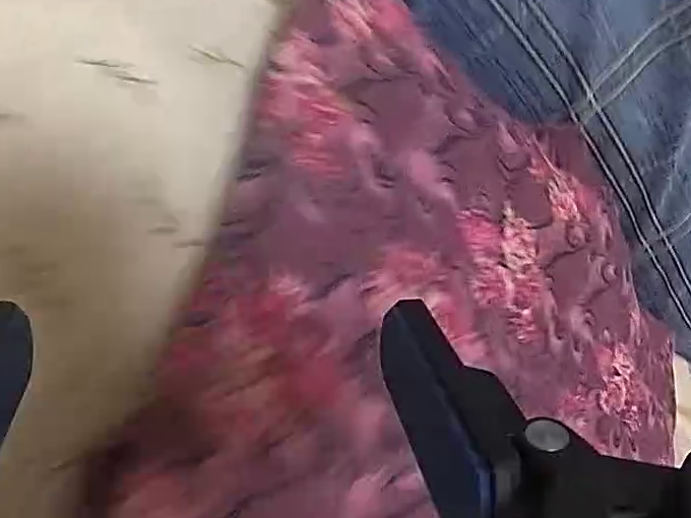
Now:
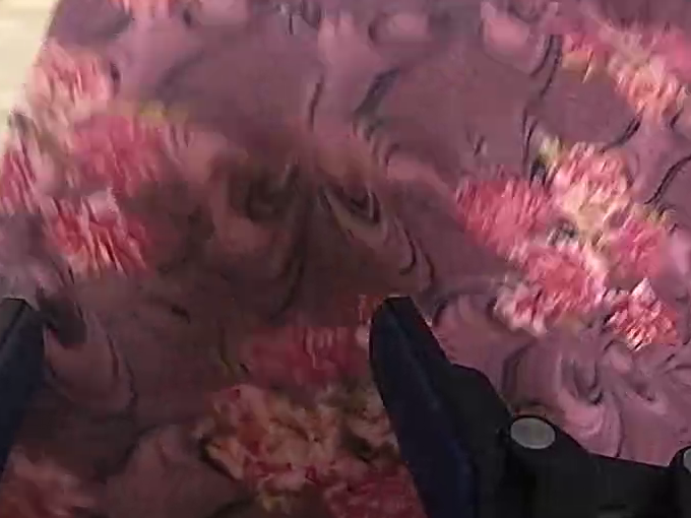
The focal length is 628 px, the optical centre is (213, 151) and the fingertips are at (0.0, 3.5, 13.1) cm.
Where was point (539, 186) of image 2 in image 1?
[497, 230]
